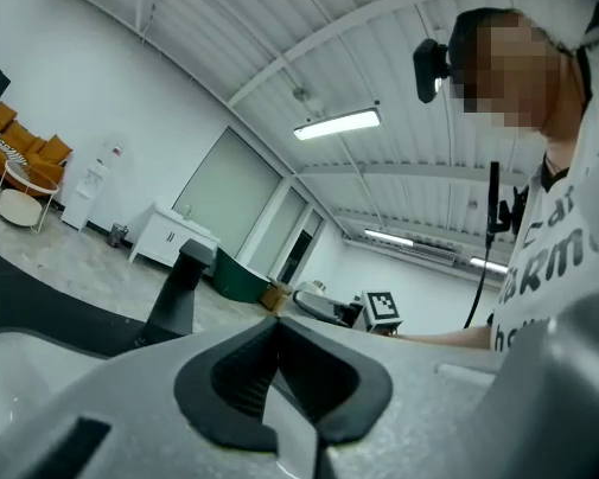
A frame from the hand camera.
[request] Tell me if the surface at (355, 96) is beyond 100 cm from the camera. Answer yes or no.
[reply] yes
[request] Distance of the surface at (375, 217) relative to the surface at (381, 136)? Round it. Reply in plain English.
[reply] ~242 cm
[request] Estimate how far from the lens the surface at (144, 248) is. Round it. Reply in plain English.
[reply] Roughly 181 cm from the viewpoint.
